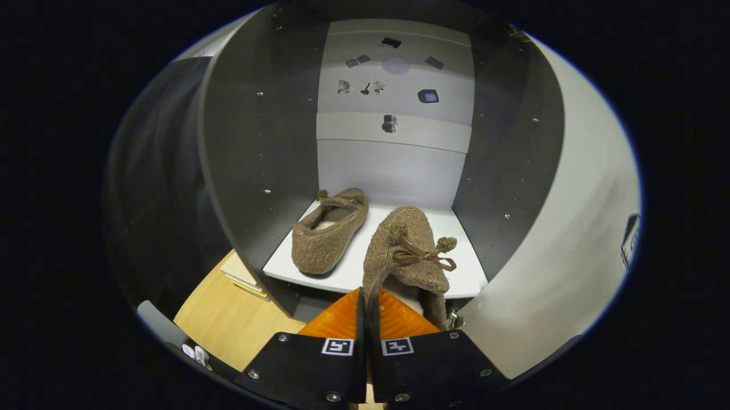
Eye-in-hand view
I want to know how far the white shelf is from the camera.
24.6 cm
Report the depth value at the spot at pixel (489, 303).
18.2 cm
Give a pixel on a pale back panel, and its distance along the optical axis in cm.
(393, 114), 33.4 cm
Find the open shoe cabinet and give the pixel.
(256, 148)
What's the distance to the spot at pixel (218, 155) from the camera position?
13.9 cm
